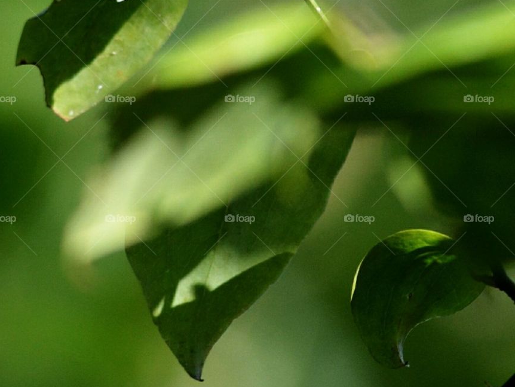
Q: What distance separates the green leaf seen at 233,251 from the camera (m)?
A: Roughly 0.209 m.
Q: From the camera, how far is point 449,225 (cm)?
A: Roughly 20.9 cm.
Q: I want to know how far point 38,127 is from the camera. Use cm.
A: Roughly 35.9 cm.
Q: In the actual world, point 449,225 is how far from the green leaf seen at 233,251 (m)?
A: Roughly 0.039 m.
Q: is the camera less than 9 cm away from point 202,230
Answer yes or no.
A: No.
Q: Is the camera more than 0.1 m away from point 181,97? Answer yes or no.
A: Yes.
